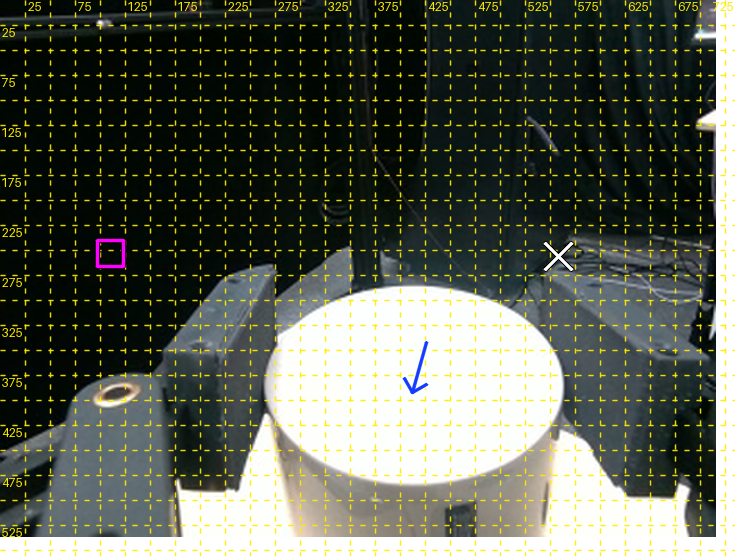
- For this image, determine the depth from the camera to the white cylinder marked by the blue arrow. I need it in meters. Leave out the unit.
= 0.07
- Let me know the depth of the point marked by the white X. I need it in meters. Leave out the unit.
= 2.15
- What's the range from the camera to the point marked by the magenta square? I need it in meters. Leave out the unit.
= 1.20
